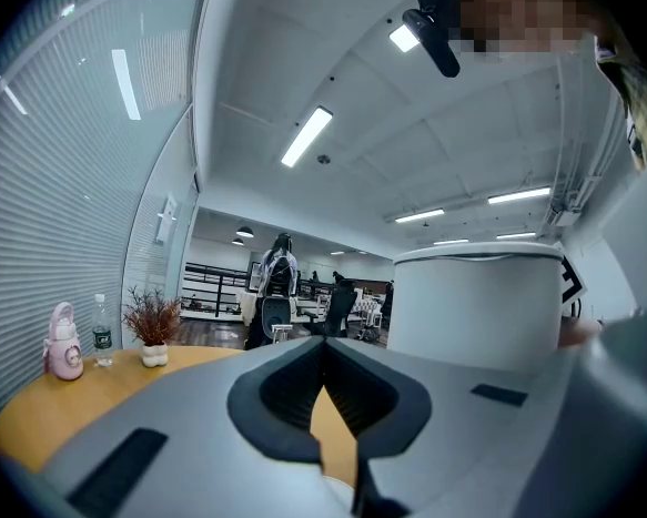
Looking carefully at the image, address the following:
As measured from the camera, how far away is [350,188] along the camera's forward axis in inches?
168.62

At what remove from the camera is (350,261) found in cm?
535.8

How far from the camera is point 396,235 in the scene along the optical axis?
6132mm

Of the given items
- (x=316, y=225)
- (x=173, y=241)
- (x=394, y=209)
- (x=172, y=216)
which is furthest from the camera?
(x=394, y=209)

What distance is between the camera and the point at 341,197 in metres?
4.59

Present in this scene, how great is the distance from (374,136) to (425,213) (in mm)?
2048

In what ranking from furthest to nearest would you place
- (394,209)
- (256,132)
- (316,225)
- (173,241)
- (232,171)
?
(394,209) > (316,225) > (232,171) > (256,132) > (173,241)

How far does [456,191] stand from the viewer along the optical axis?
135.27 inches

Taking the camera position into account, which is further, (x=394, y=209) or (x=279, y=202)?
(x=394, y=209)

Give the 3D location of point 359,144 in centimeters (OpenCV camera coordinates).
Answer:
(69.2, -222.4, 284.3)

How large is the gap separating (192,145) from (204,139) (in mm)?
427

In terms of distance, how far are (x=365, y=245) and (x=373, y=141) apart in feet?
9.89

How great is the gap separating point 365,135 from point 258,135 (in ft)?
6.58

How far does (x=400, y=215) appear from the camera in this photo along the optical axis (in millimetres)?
5152

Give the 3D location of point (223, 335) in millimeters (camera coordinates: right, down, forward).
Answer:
(-1569, 1211, 2278)

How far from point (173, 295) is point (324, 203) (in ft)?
12.54

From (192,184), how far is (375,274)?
5066mm

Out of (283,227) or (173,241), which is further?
(283,227)

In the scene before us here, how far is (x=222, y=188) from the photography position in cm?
285.7

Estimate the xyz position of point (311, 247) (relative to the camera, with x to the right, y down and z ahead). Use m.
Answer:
(-0.393, -0.359, 5.358)

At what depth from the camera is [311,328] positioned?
2097 mm

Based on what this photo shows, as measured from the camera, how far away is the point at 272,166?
3451 millimetres

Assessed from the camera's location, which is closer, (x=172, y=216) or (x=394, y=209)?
(x=172, y=216)
